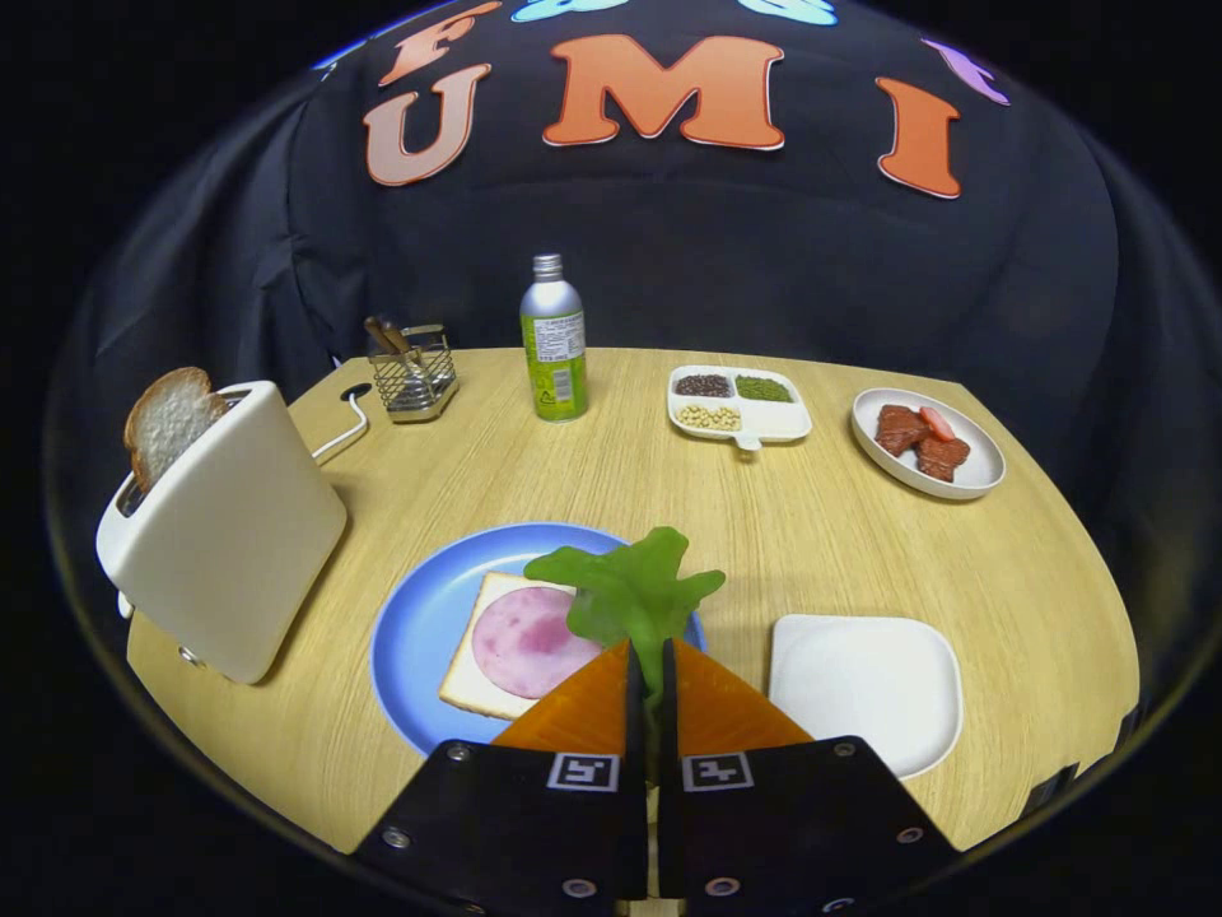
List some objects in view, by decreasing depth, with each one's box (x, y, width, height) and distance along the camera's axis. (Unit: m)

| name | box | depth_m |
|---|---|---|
| white divided dish | [667, 366, 145, 86] | 0.436 |
| metal wire basket | [369, 325, 89, 98] | 0.418 |
| white divided dish | [852, 388, 154, 113] | 0.384 |
| green bottle | [521, 253, 67, 169] | 0.361 |
| blue plate | [368, 522, 337, 233] | 0.217 |
| pink ham slice | [472, 587, 130, 112] | 0.210 |
| white divided dish | [769, 614, 195, 165] | 0.203 |
| white bread slice | [439, 572, 136, 149] | 0.182 |

